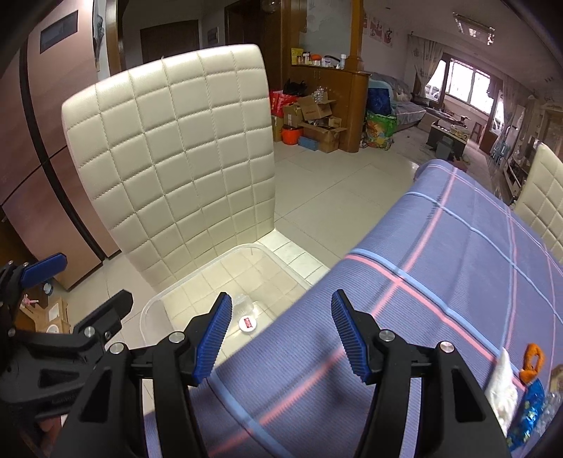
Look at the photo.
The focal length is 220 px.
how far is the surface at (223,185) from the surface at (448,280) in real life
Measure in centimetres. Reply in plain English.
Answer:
It comes to 42.9 cm.
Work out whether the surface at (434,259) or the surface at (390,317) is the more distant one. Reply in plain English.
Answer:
It would be the surface at (434,259).
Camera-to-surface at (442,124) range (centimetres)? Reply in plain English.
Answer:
253.6 cm from the camera.
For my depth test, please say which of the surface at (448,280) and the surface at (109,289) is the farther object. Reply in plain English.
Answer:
The surface at (109,289) is further away.
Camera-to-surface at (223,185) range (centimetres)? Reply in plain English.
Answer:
I'd estimate 44.1 cm.
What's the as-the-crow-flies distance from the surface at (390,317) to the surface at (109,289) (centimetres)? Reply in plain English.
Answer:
Approximately 144.5 cm.
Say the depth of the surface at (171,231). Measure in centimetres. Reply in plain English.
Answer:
Around 40.8 cm.
